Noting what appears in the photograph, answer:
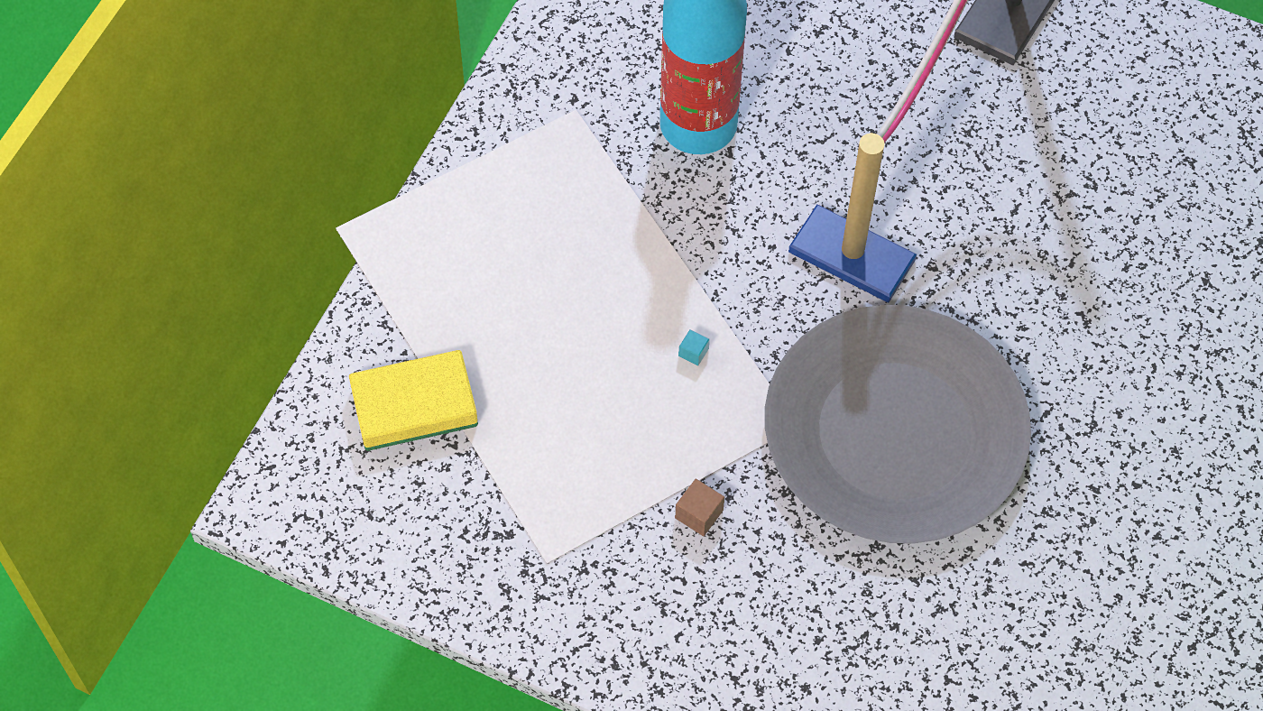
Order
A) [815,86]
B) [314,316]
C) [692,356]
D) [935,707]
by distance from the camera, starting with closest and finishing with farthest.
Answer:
[935,707] < [692,356] < [815,86] < [314,316]

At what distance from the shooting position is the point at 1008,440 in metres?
2.082

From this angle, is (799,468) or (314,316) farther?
(314,316)

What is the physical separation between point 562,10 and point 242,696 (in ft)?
3.080

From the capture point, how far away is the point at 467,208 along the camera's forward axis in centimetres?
221.1

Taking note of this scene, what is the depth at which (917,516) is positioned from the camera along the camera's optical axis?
6.729 feet

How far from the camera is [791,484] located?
80.83 inches

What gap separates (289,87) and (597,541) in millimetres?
780

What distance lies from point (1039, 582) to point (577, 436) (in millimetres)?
430

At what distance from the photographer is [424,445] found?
6.875ft

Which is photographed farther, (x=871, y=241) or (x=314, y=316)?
(x=314, y=316)

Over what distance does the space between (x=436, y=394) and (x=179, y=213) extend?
49.1 cm

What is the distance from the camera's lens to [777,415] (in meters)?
2.088

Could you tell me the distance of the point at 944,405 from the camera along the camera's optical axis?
6.926ft

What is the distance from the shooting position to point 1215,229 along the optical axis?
86.94 inches

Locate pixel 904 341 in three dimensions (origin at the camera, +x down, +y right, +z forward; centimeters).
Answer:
(-1.3, 25.1, 213.4)

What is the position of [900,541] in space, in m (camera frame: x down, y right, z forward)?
(0.163, 0.235, 2.027)
